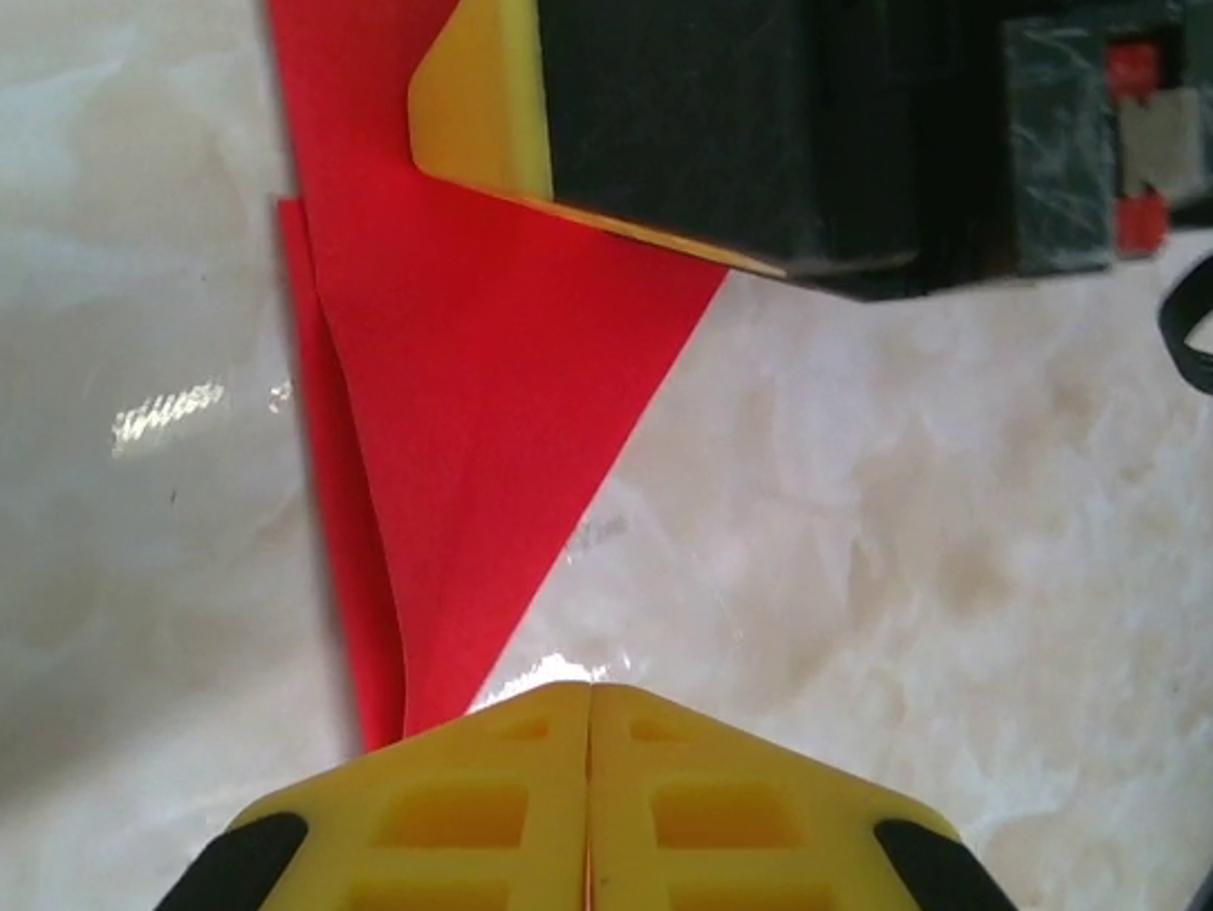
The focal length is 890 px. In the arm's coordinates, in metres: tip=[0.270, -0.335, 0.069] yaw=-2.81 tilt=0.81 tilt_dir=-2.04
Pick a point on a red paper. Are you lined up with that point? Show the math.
Red paper: pixel (507, 337)
Spot straight below the gripper: (384, 642)
Error right in the picture ≈ 0.020 m
Error up in the picture ≈ 0.050 m
Picture right, in the arm's axes = (cos(yaw), sin(yaw)) = (cos(-2.81), sin(-2.81)) = (-0.946, -0.326)
Picture up, in the arm's axes = (-sin(yaw), cos(yaw)) = (0.326, -0.946)
Move = error right * picture right + error up * picture up = 0.020 * (-0.946, -0.326) + 0.050 * (0.326, -0.946) = (-0.003, -0.054) m
Goal = tip + move = (0.270, -0.335) + (-0.003, -0.054) = (0.267, -0.389) m
Distance to move = sqrt((-0.003)^2 + (-0.054)^2) = 0.054 m
Lined up (within 0.02 m)? 0.054 >= 0.02, so no
